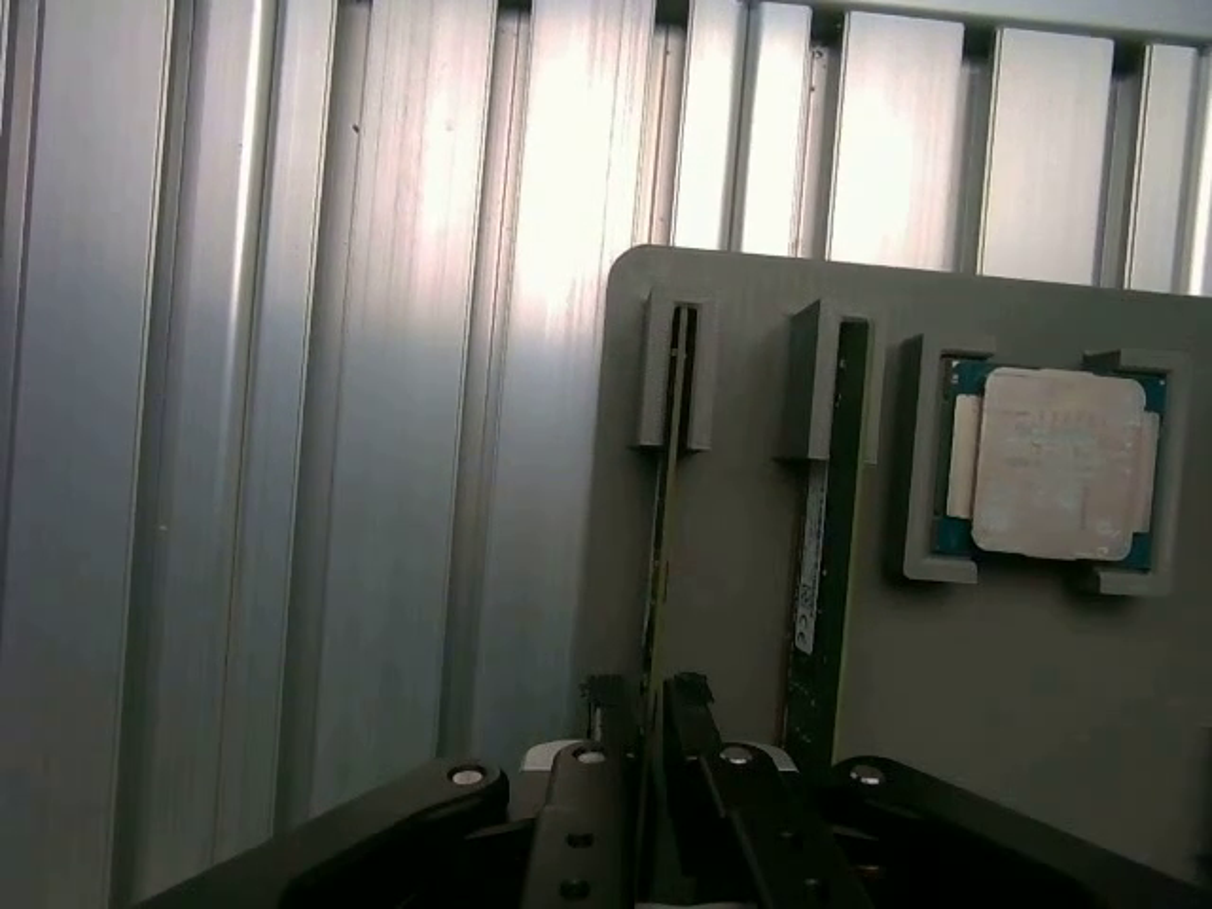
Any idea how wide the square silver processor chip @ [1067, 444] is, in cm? Approximately 4.2 cm.
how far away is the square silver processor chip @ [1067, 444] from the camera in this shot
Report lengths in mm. The square silver processor chip @ [1067, 444] sits about 170 mm away.
